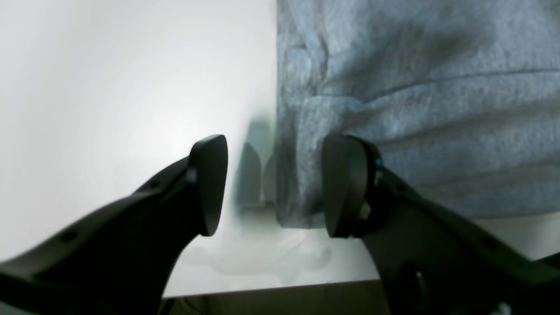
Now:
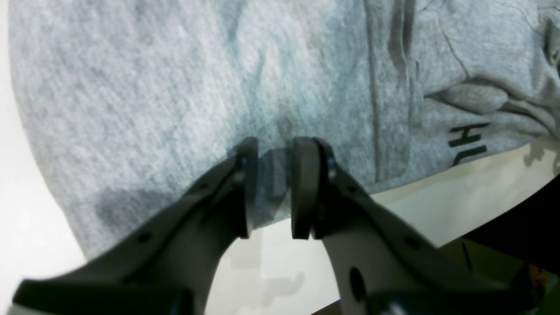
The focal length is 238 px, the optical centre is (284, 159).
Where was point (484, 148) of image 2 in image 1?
out of view
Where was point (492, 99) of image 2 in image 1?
out of view
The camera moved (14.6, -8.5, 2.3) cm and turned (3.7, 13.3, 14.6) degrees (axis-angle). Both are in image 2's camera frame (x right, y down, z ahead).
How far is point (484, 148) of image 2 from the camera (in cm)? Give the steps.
In image 1: out of view, so can't triangulate
Estimated depth ~ 18.6 cm
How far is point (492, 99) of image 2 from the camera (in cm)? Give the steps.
In image 1: out of view, so can't triangulate
Estimated depth ~ 16.2 cm
